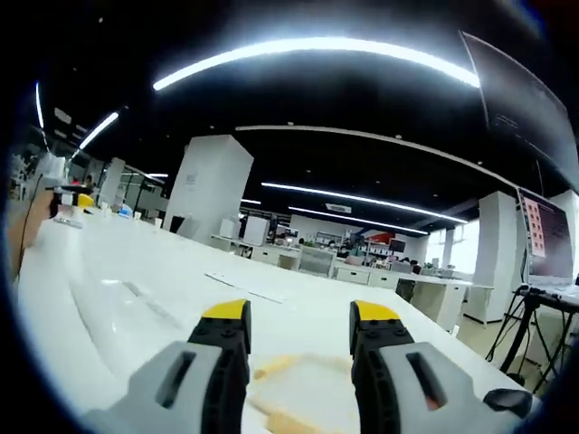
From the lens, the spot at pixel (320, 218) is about 4.97 meters away.
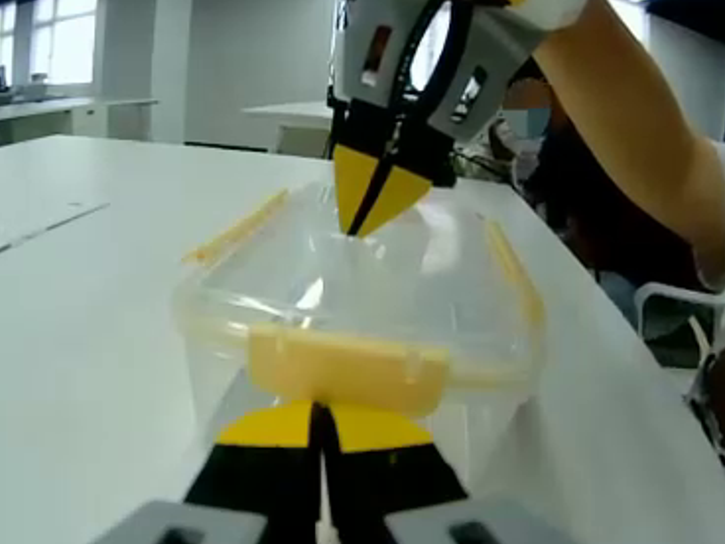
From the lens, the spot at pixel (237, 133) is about 4.79 meters away.
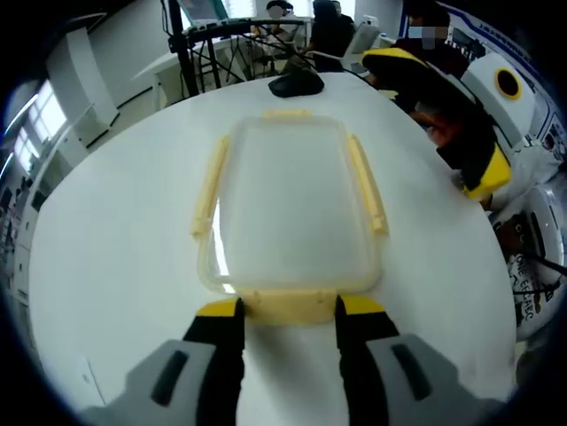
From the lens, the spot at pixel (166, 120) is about 0.26 meters away.
